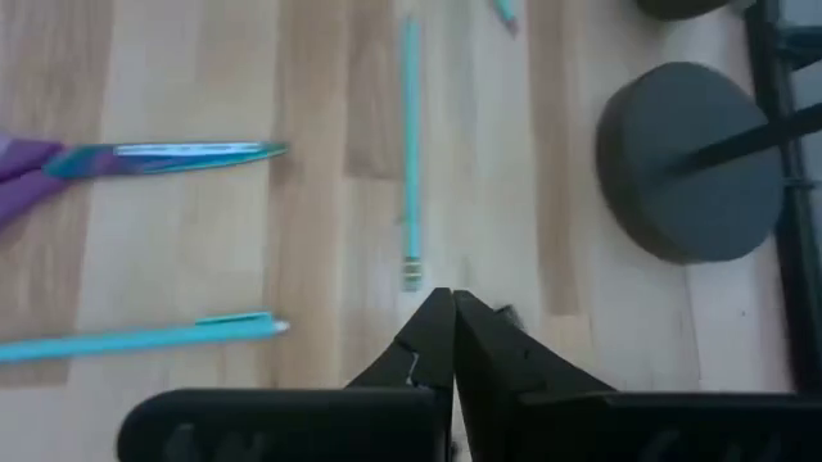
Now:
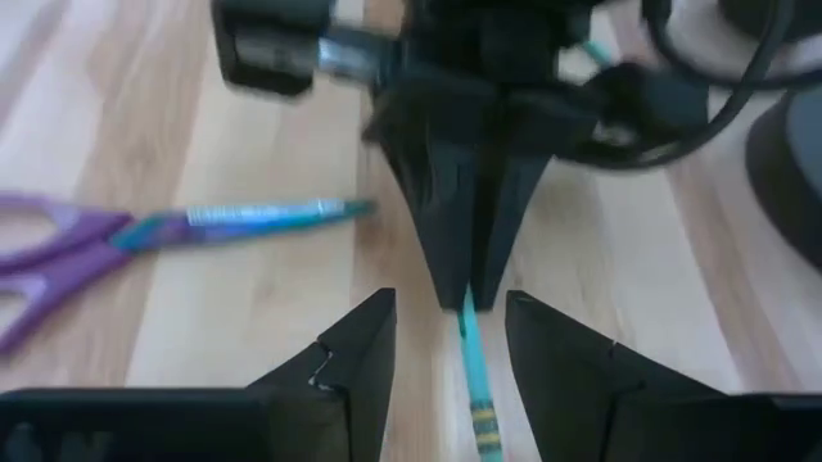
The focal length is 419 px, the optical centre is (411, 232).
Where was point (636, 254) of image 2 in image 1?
[492, 203]
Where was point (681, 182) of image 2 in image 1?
[542, 145]
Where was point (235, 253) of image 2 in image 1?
[163, 184]
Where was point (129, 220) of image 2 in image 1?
[59, 148]
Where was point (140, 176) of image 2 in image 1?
[62, 103]
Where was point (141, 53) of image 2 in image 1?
out of view
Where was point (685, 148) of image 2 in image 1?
moved
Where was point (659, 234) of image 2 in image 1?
[513, 187]
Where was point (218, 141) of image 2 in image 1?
[138, 72]
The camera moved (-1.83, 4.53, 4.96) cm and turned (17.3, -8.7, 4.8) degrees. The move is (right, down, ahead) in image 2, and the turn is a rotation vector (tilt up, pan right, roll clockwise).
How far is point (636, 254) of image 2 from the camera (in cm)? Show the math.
Same point in image 1: (492, 203)
Lens distortion: small
With the camera's turn undone = (492, 203) rotated by (-17.3, 8.7, -4.8) degrees = (566, 323)
Shift in x = 566 − 636 = -70 px
Pixels from centre = 566 − 411 = 155 px
Depth = (focal length × move right − pixels from centre × move ahead) ÷ shift = (419 × (-1.83) − 155 × 4.96) ÷ (-70) = (-766.77 − 768.8) ÷ (-70) = -1535.57 ÷ (-70) = 21.9 cm
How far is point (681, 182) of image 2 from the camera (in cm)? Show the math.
Same point in image 1: (542, 145)
Lens distortion: small
With the camera's turn undone = (542, 145) rotated by (-17.3, 8.7, -4.8) degrees = (610, 258)
Shift in y = 258 − 182 = 76 px
Pixels from centre = 258 − 232 = 26 px
Depth = (focal length × move down − pixels from centre × move ahead) ÷ shift = (419 × 4.53 − 26 × 4.96) ÷ 76 = (1898.07 − 128.96) ÷ 76 = 1769.11 ÷ 76 = 23.3 cm
